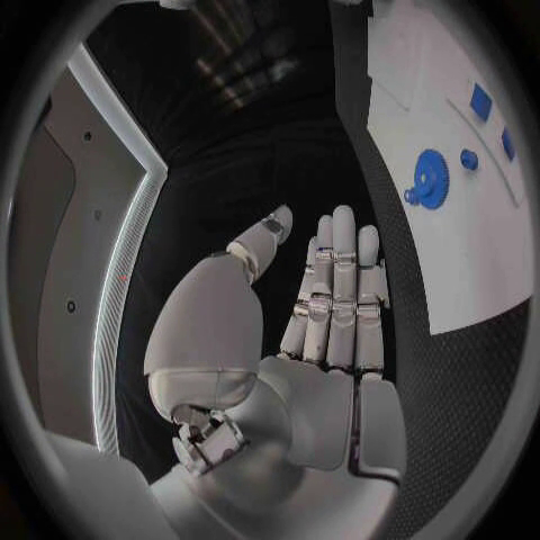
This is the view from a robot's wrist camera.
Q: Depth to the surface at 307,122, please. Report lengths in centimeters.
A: ~88.0 centimeters
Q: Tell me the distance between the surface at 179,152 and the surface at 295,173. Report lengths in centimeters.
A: ~144.7 centimeters
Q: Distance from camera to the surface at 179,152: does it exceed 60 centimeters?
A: yep
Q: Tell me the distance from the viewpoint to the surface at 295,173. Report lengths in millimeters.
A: ~789 millimeters
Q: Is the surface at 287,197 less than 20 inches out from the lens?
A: nope
